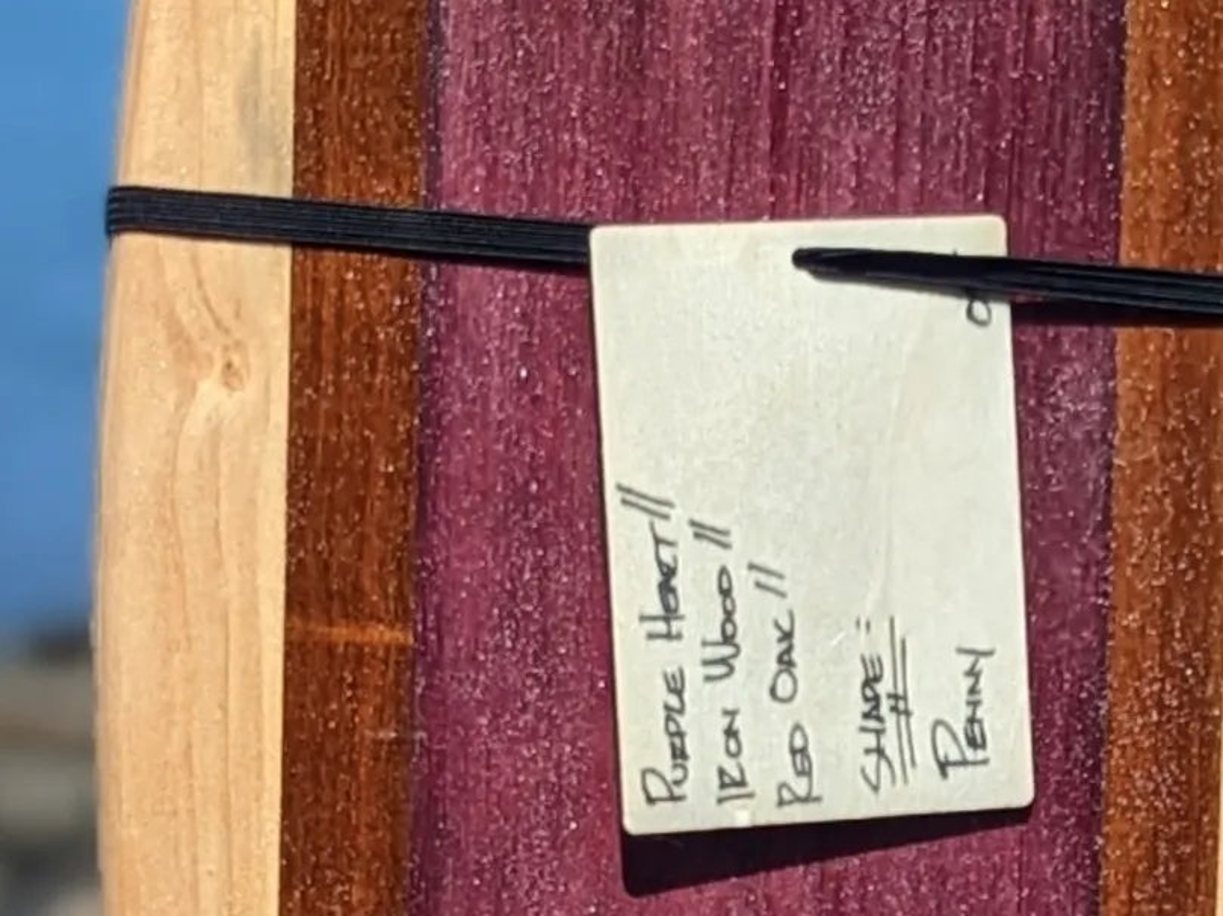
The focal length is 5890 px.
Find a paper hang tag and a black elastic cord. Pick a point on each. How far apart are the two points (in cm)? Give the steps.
Paper hang tag: at (806, 534), depth ≈ 71.3 cm
Black elastic cord: at (871, 269), depth ≈ 71.9 cm
Gap across the image ≈ 3.2 cm
Depth gap = 71.9 - 71.3 = 0.6 cm
Straight-line distance = sqrt(gap across the image^2 + depth gap^2) = sqrt(3.2^2 + 0.6^2) = 3.3 cm
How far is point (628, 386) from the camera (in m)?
0.71
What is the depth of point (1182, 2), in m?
0.74
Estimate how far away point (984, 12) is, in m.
0.73
